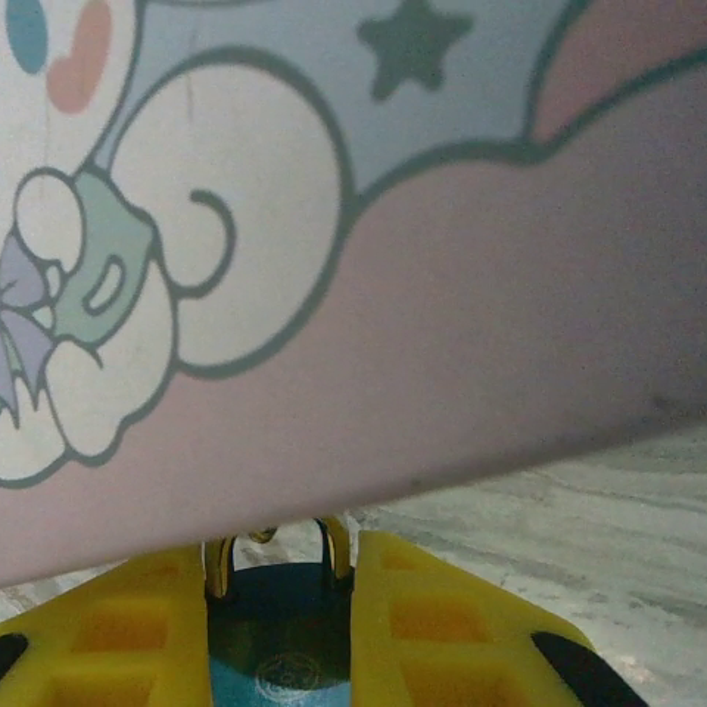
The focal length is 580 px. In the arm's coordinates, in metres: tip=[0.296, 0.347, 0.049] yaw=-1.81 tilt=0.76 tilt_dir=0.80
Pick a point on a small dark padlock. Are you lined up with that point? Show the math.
Small dark padlock: at (304, 663)
Going straight down, the gripper lands at: (374, 516)
Error right in the picture ≈ 0.014 m (measured parallel to the ground, though from here the point appears left of the landing spot)
Error up in the picture ≈ -0.004 m
Picture right, in the arm's axes = (cos(yaw), sin(yaw)) = (cos(-1.81), sin(-1.81)) = (-0.237, -0.972)
Picture up, in the arm's axes = (-sin(yaw), cos(yaw)) = (0.972, -0.237)
Move = error right × picture right + error up × picture up = 0.014 × (-0.237, -0.972) + (-0.004) × (0.972, -0.237) = (-0.007, -0.013) m
Target = tip + move = (0.296, 0.347) + (-0.007, -0.013) = (0.289, 0.334) m
Length of the move = √((-0.007)² + (-0.013)²) = 0.015 m
Lined up (within 0.02 m)? 0.015 < 0.02, so yes
